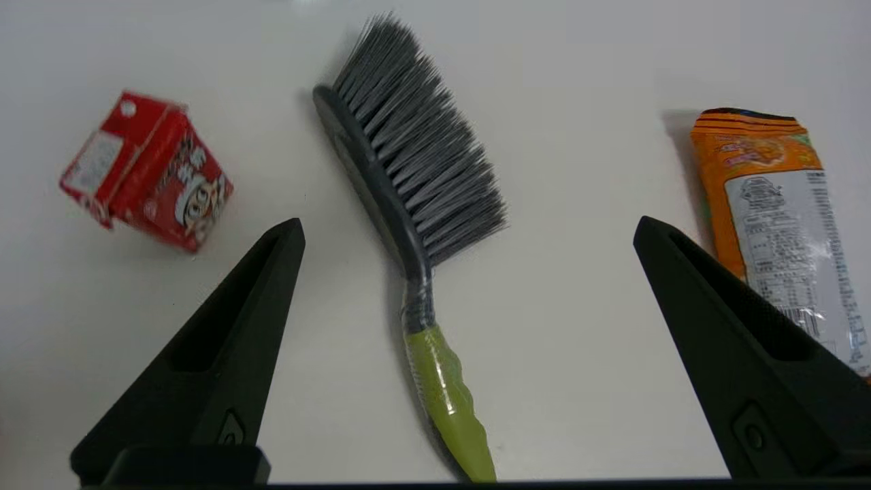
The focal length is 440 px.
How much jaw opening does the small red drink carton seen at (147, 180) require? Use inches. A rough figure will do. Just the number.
2
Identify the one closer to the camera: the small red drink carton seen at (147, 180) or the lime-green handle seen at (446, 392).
small red drink carton
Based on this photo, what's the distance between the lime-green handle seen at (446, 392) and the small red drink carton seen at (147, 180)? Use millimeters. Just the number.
180
